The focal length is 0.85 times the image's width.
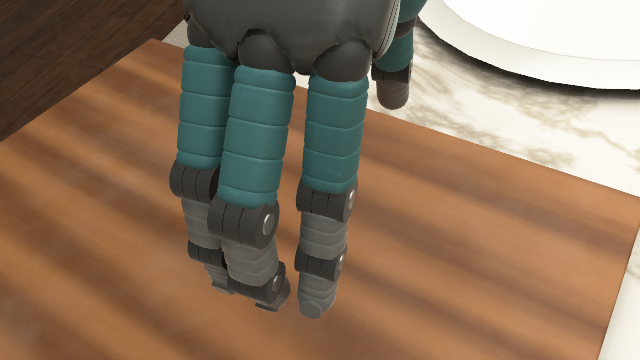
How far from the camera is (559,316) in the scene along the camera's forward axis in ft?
0.99

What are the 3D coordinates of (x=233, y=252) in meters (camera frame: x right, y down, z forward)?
(-0.026, 0.022, 0.165)

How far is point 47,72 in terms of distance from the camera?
2.32m

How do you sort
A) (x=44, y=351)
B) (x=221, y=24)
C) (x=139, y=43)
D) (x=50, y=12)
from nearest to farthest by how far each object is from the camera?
(x=221, y=24), (x=44, y=351), (x=139, y=43), (x=50, y=12)

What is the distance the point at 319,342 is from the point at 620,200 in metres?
0.22

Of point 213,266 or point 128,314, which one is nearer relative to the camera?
point 213,266

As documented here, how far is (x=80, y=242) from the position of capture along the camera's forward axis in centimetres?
36.9

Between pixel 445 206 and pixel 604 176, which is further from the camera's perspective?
pixel 604 176

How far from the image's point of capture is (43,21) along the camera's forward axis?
8.662ft

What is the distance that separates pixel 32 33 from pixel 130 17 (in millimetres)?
460

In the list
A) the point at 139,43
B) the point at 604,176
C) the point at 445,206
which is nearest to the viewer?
the point at 445,206

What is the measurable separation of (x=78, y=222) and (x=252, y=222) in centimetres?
27.3

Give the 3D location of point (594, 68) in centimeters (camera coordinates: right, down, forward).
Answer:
(22.9, -9.3, 45.4)

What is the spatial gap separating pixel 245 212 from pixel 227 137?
0.072ft

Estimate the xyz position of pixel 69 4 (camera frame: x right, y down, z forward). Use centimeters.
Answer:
(-126.2, -88.4, 274.3)

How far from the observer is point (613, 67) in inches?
17.80

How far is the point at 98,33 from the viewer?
8.252ft

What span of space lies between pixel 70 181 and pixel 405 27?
30.5 cm

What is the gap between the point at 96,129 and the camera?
0.45 meters

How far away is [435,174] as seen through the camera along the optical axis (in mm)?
386

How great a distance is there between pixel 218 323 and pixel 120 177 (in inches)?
6.15

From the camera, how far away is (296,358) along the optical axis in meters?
0.30

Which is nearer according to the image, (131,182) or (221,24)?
(221,24)
